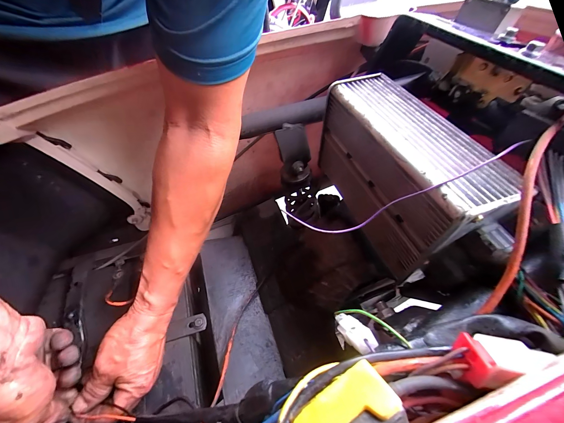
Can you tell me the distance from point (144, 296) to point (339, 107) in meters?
0.28

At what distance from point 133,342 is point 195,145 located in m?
0.21

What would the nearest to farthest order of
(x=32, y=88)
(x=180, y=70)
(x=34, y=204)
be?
(x=180, y=70) < (x=34, y=204) < (x=32, y=88)

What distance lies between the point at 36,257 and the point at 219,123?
31.3cm

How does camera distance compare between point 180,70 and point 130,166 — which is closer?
point 180,70

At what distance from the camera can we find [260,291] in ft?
1.25

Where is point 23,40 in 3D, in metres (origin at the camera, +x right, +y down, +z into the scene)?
(-0.327, -0.217, 0.310)

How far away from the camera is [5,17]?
0.29m

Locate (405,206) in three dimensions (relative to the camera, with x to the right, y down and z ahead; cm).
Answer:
(9.0, -0.4, 17.9)

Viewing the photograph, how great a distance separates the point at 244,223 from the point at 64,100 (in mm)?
296

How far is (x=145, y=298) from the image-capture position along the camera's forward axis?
0.867 feet

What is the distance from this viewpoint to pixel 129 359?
0.823ft

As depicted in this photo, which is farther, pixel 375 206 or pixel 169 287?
pixel 169 287

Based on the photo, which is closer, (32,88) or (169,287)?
(169,287)

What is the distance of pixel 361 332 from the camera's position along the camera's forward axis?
13.9cm

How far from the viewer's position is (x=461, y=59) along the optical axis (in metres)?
0.20

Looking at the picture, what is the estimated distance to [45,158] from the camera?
0.921 ft

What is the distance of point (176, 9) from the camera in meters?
0.15

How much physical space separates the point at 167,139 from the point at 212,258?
0.754ft

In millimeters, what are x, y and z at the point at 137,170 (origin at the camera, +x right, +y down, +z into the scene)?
(-215, -62, 367)

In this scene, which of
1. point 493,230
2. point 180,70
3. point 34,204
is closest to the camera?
point 493,230

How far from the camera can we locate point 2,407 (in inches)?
6.99

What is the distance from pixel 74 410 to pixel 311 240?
12.53 inches
